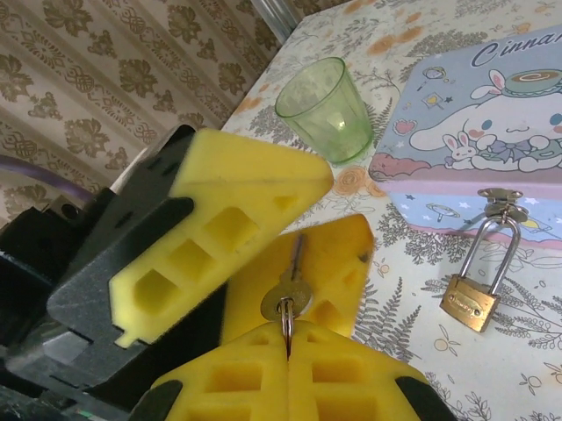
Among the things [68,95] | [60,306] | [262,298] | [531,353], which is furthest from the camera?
[68,95]

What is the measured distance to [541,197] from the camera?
18.3cm

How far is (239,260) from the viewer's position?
0.08 metres

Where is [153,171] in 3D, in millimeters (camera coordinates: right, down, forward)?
(-36, -11, 95)

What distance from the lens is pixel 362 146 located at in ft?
1.21

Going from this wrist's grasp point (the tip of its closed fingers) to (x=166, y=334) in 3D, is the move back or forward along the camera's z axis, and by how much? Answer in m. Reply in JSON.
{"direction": "forward", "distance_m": 0.026}

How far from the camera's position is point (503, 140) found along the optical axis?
0.20 meters

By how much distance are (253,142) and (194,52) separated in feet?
2.22

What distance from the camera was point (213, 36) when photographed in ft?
2.28

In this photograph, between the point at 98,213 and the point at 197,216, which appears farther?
the point at 98,213

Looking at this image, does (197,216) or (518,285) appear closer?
(197,216)

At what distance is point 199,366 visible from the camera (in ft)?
0.23

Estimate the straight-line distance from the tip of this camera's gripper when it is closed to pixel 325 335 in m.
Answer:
0.02

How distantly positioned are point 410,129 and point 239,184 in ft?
0.69

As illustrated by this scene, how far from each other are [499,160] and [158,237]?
197 millimetres

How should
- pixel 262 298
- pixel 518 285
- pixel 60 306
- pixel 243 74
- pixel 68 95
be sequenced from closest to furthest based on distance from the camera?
pixel 60 306 < pixel 262 298 < pixel 518 285 < pixel 68 95 < pixel 243 74

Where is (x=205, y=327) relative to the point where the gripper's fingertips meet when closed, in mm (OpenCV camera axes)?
(-28, 5, 25)

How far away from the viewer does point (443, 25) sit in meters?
0.42

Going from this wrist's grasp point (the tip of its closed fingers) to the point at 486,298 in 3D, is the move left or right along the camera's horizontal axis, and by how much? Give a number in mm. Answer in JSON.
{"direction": "right", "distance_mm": 124}

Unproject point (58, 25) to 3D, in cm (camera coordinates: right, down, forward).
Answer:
(-35.4, -29.0, 53.3)

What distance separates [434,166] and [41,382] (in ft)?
0.72

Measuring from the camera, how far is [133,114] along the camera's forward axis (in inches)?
24.64

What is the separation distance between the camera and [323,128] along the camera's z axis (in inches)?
13.28

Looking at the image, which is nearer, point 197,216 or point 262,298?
point 197,216

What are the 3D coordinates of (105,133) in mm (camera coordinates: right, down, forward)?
(-315, -136, 603)

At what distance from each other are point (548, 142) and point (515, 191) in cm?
3.1

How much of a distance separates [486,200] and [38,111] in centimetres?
62.6
